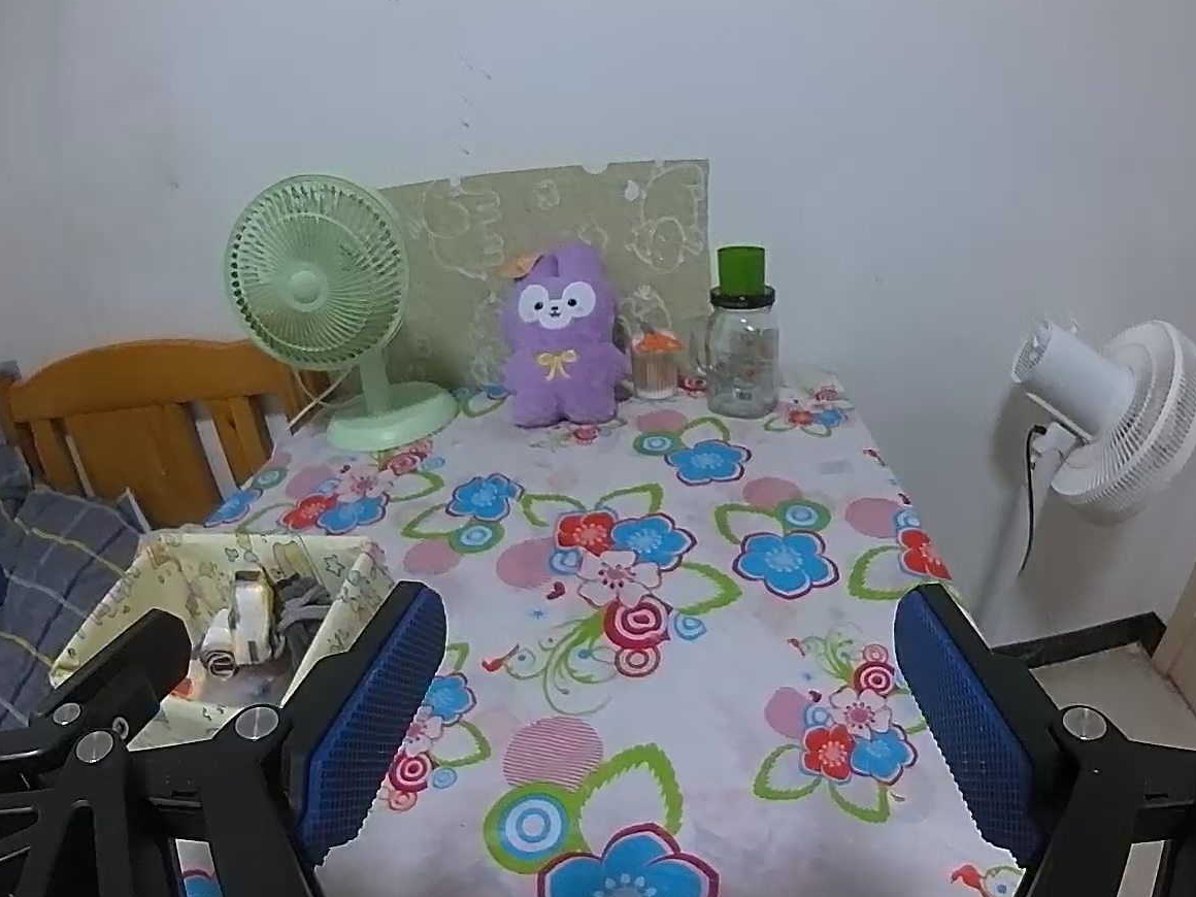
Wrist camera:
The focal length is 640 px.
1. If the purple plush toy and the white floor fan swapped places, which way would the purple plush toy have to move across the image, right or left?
right
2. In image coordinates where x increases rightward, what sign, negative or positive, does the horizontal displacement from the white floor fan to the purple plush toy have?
negative
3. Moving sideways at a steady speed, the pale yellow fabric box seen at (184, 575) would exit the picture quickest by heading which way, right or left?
left
